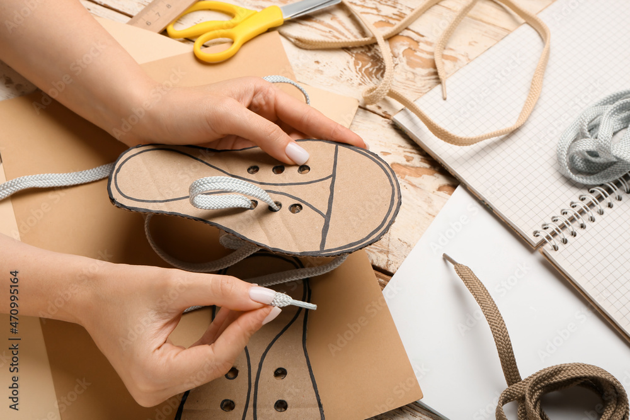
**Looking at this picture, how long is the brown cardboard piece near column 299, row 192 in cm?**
18.0 centimetres

